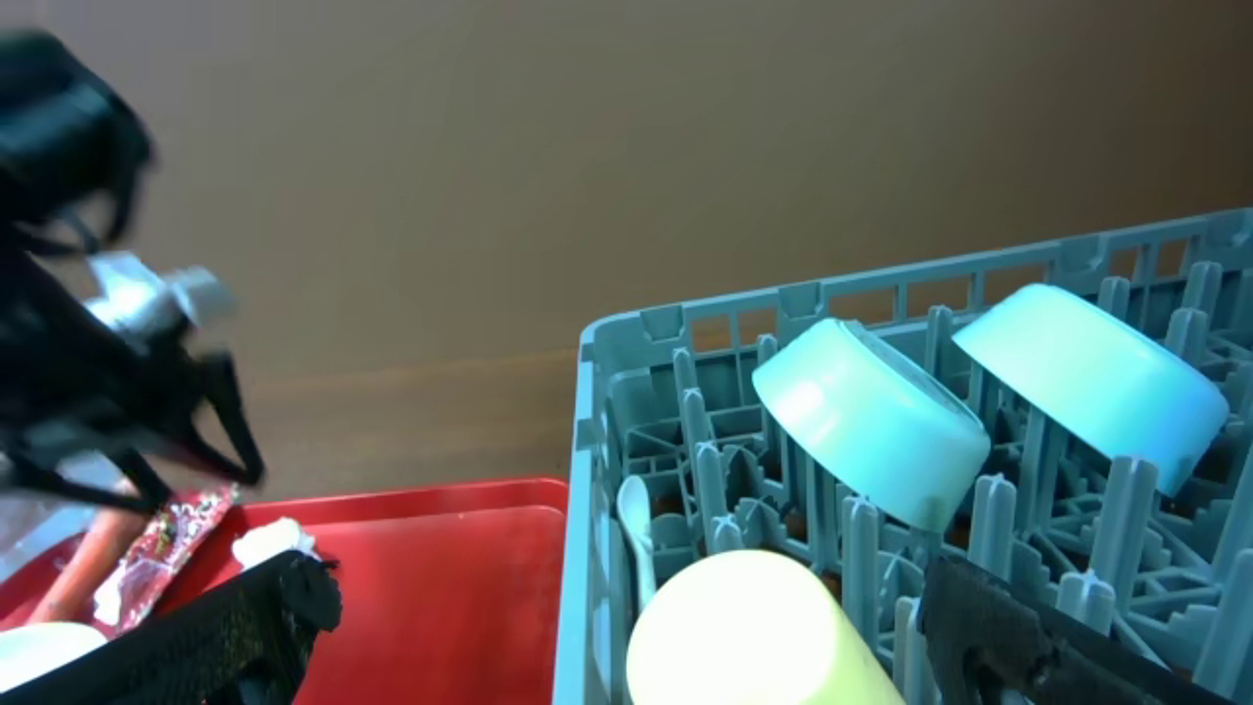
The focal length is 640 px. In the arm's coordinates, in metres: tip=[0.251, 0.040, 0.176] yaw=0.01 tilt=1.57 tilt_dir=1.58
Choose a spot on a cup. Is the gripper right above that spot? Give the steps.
Cup: pixel (754, 627)
Where the gripper would land: below the picture
Gap right in the picture ≈ 0.022 m
Gap up in the picture ≈ 0.040 m
Picture right, in the arm's axes = (cos(yaw), sin(yaw)) = (cos(0.01), sin(0.01)) = (1.000, 0.010)
Picture up, in the arm's axes = (-sin(yaw), cos(yaw)) = (-0.010, 1.000)
Move = gap right * picture right + gap up * picture up = 0.022 * (1.000, 0.010) + 0.040 * (-0.010, 1.000) = (0.022, 0.040) m
New position = tip + move = (0.251, 0.040) + (0.022, 0.040) = (0.273, 0.080) m
Length of the move = sqrt(0.022^2 + 0.040^2) = 0.046 m
Lined up (within 0.02 m)? 0.046 >= 0.02, so no
